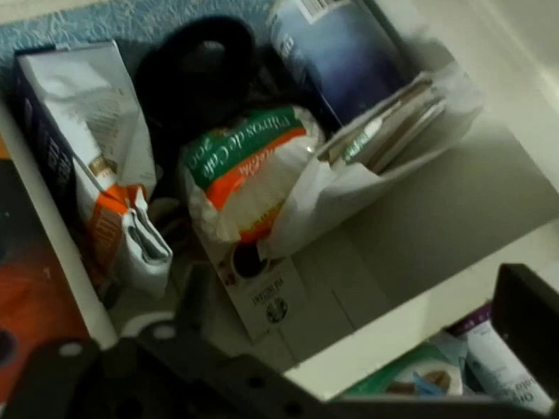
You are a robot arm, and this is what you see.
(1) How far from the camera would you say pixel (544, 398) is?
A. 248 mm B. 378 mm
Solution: B
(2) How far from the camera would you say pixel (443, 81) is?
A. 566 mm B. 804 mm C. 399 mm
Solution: C
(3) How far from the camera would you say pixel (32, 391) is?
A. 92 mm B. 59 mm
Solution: A
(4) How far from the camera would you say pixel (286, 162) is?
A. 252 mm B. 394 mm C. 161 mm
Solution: B
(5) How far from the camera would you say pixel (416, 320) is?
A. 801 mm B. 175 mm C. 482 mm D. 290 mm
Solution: D
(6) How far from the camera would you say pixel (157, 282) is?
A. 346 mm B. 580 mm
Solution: A
